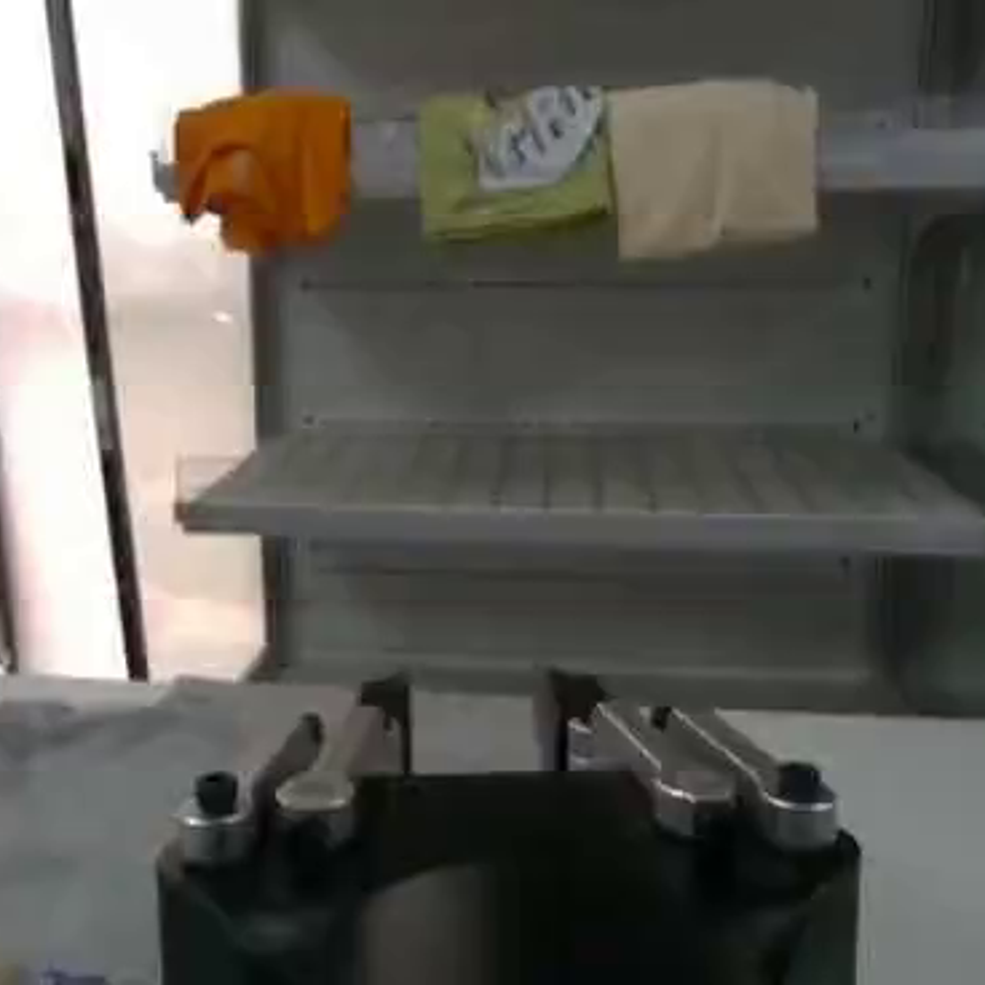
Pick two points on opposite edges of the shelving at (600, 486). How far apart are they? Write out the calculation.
Physical span ≈ 85.7 cm
Endpoints: (221, 479), (957, 494)
Span in the image = √((957 - 221)² + (494 - 479)²) = 736 px
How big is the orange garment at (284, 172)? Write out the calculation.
Physical span ≈ 17.9 cm
Endpoints: (177, 172), (349, 172)
Span in the image = 349 - 177 = 172 px
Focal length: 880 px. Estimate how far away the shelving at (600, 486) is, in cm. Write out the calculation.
Distance from the camera = focal length · physical span / span in the image = 880 · 85.7 / 736 = 102.5 cm
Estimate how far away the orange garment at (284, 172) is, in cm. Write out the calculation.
Distance from the camera = focal length · physical span / span in the image = 880 · 17.9 / 172 = 91.6 cm
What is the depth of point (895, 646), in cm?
123.6
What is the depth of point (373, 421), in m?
1.316
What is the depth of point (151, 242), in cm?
153.3
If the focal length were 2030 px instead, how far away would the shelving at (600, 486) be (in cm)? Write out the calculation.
Distance from the camera = focal length · physical span / span in the image = 2030 · 85.7 / 736 = 236.4 cm
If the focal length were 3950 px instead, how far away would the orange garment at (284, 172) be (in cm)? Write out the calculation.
Distance from the camera = focal length · physical span / span in the image = 3950 · 17.9 / 172 = 411.1 cm
